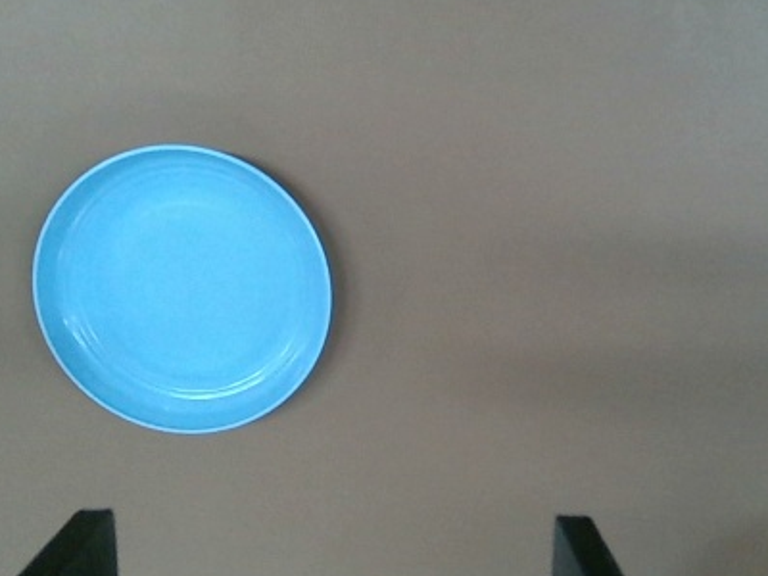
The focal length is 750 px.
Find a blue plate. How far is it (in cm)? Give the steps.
Location: (179, 273)
Opposite edges: (35, 289), (331, 289)
Apparent size = 331 − 35 = 296 px
Actual size ≈ 19.9 cm
Depth = focal length × actual size / apparent size = 750 × 19.9 / 296 = 50.4 cm
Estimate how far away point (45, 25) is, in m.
0.475
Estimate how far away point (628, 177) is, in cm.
49.6
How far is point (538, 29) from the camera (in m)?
0.475
